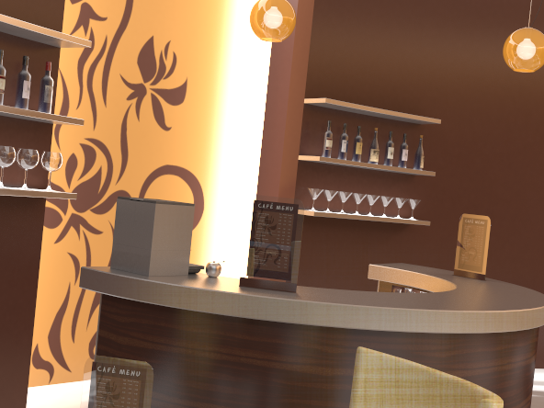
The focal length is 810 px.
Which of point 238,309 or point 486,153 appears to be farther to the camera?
point 486,153

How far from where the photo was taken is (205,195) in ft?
22.1

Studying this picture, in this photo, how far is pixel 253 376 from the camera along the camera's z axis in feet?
11.3

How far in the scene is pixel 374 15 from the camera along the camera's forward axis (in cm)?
675

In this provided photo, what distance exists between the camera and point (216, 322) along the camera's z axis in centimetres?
347

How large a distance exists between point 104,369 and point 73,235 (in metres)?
3.62

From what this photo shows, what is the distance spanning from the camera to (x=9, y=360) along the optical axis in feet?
15.3

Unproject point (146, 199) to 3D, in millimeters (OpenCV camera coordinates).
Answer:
(-572, -19, 3722)

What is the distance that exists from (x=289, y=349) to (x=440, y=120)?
393 cm

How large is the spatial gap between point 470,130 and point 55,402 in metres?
4.25

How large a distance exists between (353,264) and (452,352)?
3.21 meters

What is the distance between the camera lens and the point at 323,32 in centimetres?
645

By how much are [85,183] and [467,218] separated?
2694mm

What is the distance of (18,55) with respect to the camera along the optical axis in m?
4.53

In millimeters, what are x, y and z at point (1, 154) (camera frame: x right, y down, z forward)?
(-1417, -257, 4287)

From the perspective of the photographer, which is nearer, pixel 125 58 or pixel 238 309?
pixel 238 309

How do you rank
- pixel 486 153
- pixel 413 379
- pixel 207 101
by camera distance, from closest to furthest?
pixel 413 379 → pixel 207 101 → pixel 486 153

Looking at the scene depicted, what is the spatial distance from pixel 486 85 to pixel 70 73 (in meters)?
3.76

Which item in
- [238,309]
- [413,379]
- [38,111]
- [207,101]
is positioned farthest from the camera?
[207,101]

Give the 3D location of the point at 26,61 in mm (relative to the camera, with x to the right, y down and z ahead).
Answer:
(-1323, -769, 4406)

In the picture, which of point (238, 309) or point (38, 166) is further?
point (38, 166)

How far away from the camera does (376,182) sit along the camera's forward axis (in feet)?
22.6

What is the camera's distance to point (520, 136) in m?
7.56
